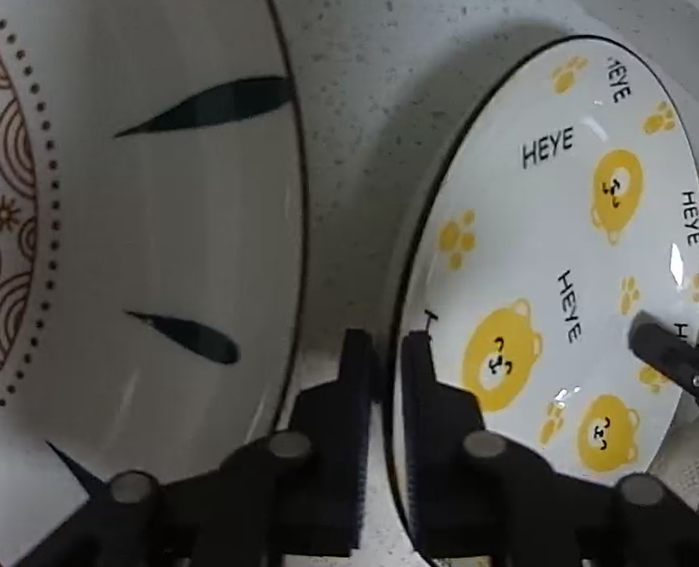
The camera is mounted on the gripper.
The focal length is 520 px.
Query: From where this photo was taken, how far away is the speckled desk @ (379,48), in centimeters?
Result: 14.5 centimeters
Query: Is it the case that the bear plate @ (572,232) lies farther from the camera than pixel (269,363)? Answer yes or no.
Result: Yes
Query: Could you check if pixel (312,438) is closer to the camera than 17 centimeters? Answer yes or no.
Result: Yes
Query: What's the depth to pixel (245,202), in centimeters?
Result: 12.3 centimeters
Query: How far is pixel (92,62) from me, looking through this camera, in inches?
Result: 4.1 inches
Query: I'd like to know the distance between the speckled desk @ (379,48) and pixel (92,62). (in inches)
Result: 3.3 inches
